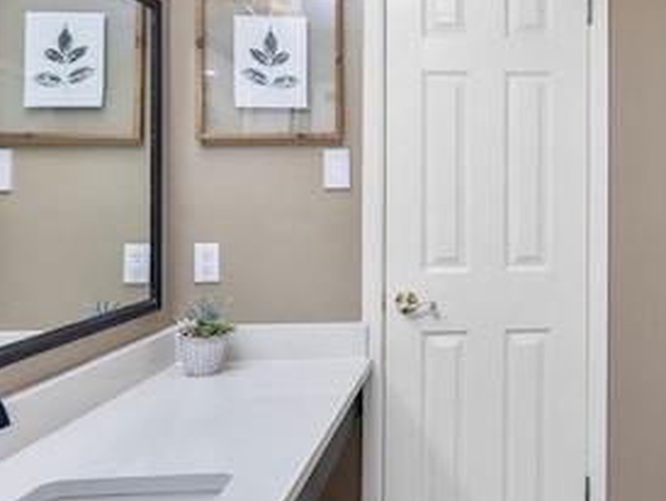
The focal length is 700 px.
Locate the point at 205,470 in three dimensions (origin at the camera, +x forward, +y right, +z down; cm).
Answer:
(129, -21, 39)

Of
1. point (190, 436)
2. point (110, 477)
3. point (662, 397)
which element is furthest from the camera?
point (662, 397)

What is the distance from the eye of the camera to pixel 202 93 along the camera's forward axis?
7.62 ft

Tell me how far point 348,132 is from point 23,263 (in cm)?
101

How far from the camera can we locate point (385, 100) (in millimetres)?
2241

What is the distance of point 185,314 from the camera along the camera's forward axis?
7.52 ft

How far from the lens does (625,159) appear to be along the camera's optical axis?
2.11m

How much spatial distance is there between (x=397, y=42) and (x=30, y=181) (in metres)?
1.12

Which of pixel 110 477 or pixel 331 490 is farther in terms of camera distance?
pixel 331 490

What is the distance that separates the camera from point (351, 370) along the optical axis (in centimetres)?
210

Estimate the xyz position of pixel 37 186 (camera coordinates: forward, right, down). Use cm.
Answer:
(166, -58, -12)

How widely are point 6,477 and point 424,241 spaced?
127 centimetres

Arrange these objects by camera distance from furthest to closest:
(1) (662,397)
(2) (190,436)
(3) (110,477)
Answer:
(1) (662,397), (2) (190,436), (3) (110,477)

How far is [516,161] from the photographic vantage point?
2.18m

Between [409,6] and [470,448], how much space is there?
1402 millimetres

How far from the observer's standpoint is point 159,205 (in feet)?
7.37

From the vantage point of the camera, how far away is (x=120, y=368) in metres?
1.93

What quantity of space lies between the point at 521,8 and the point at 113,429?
164cm

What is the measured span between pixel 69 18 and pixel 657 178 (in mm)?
1632

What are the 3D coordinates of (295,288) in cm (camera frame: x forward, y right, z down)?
(229, -10, 12)

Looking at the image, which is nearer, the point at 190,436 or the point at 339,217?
the point at 190,436

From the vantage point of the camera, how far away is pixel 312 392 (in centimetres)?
187

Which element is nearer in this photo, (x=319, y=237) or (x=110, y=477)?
(x=110, y=477)
